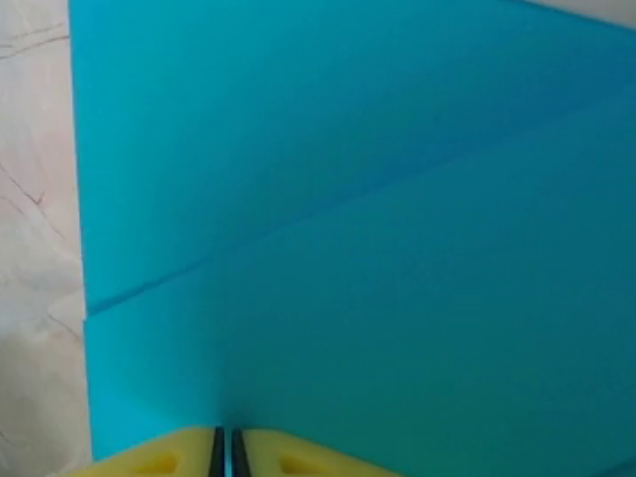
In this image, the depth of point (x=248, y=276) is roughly 7.7 cm.
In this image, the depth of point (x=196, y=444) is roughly 8.2 cm.
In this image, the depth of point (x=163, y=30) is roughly 7.1 cm.
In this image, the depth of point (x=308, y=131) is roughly 6.5 cm.
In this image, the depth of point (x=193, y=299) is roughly 8.5 cm.
